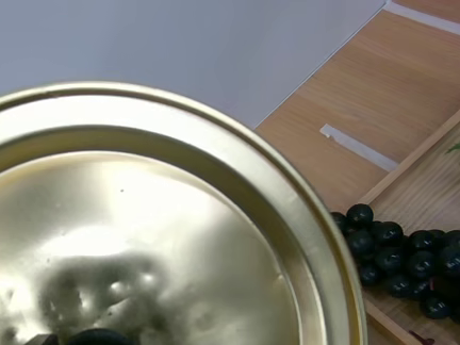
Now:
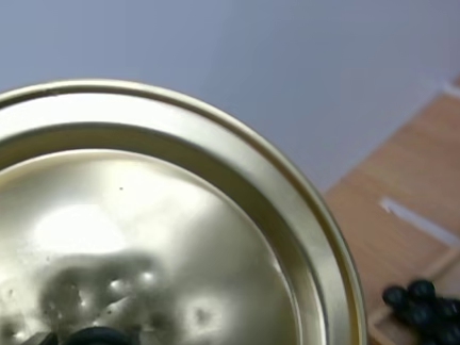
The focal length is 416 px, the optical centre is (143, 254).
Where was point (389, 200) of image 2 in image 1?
[329, 127]
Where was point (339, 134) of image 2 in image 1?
[278, 54]
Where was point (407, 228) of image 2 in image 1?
[346, 154]
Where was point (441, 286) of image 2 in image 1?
[378, 210]
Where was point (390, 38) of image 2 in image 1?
out of view
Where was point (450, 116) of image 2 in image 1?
[390, 36]
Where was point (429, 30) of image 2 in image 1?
out of view
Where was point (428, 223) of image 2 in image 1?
[367, 148]
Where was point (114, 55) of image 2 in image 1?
out of view
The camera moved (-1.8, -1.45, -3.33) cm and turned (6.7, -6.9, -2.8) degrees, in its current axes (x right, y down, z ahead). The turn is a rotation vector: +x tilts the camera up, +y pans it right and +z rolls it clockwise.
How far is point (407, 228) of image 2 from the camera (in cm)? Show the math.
Same point in image 1: (346, 154)
Lens distortion: small
With the camera's turn undone = (346, 154) rotated by (-6.7, 6.9, 2.8) degrees = (411, 211)
Parallax in y = 211 - 228 = -17 px
Pixels from centre = 211 - 254 = -43 px
Depth = (focal length * move down - pixels from centre * move ahead) / parallax = (416 * (-1.45) - (-43) * (-3.33)) / (-17) = (-603.2 - 143.19) / (-17) = -746.39 / (-17) = 43.9 cm
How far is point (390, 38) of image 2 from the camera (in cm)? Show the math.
Same point in image 1: out of view, so can't triangulate
Depth by eye ≈ 40.0 cm
